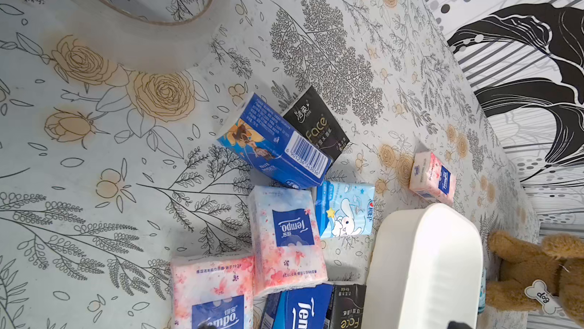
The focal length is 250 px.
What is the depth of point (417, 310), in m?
0.350
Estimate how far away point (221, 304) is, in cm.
16.7
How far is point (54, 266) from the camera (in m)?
0.141
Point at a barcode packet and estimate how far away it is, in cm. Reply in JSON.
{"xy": [259, 135], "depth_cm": 16.4}
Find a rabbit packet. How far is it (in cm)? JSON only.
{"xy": [344, 202], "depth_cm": 23.5}
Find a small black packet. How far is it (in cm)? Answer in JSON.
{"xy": [308, 115], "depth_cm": 21.7}
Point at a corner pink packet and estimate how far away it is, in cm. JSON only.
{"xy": [286, 241], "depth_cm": 18.2}
